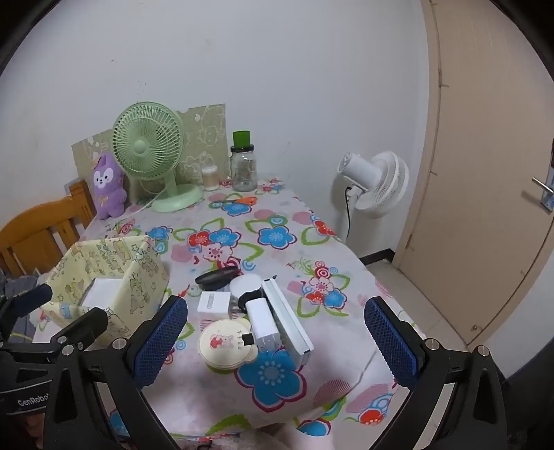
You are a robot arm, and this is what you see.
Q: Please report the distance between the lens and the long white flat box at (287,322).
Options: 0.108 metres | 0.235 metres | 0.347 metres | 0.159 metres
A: 0.235 metres
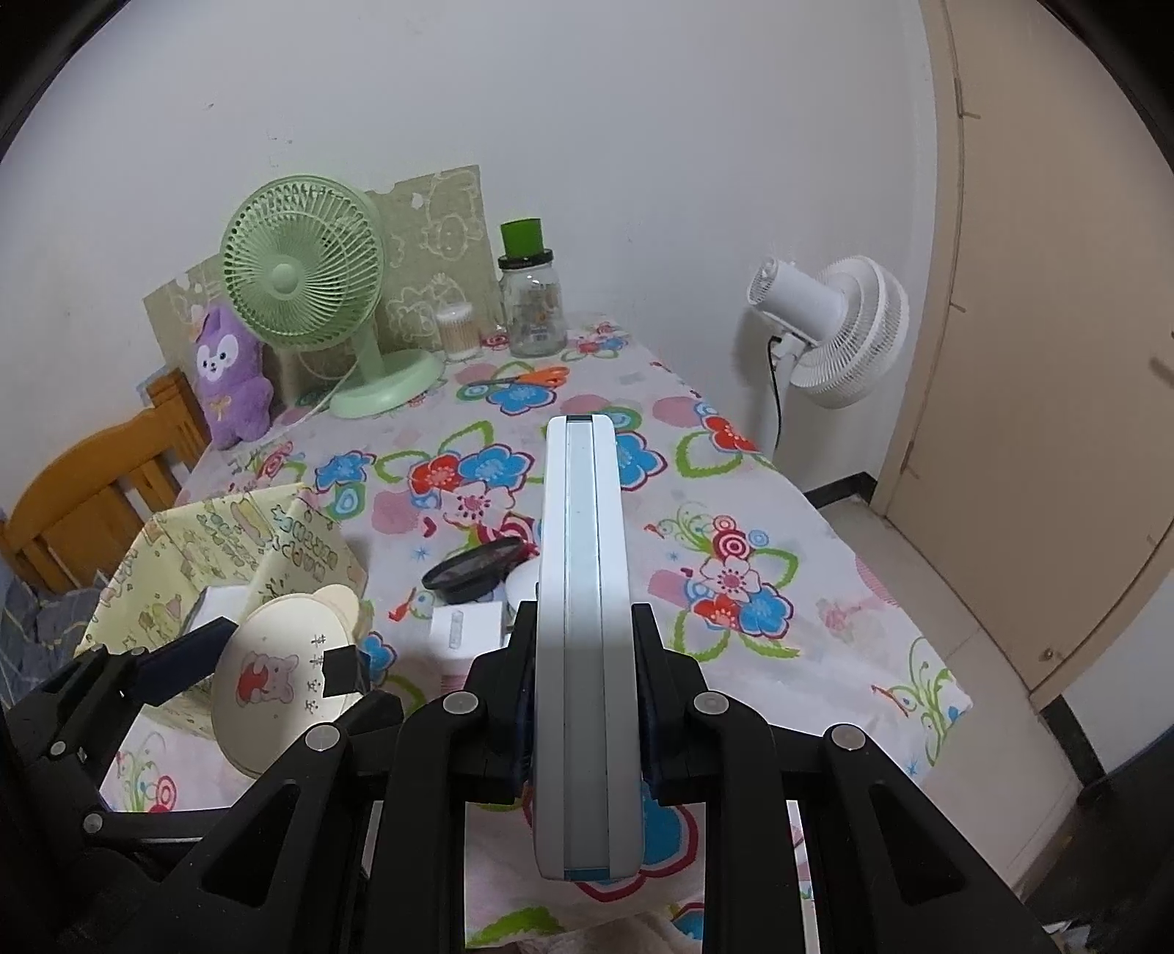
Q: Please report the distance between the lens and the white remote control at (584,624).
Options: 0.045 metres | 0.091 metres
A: 0.091 metres
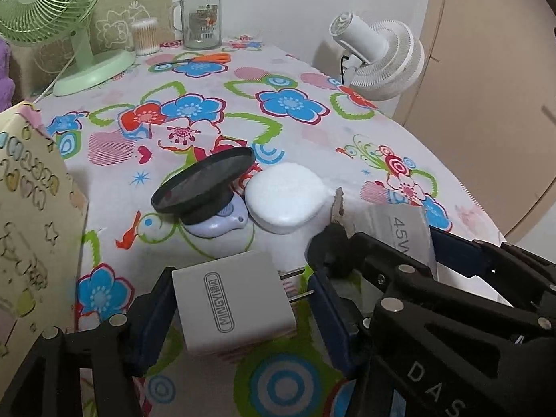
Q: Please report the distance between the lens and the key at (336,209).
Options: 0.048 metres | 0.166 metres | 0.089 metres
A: 0.166 metres
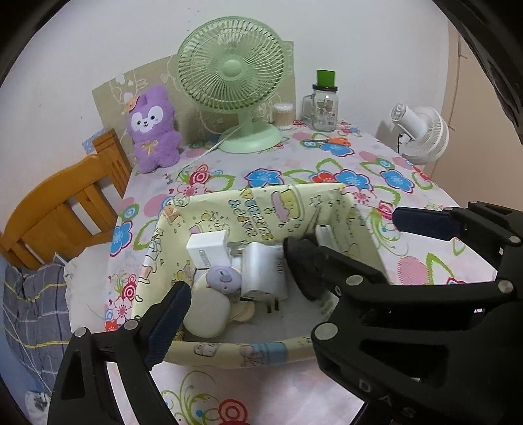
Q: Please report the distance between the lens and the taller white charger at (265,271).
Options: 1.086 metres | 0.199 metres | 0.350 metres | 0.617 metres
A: 0.199 metres
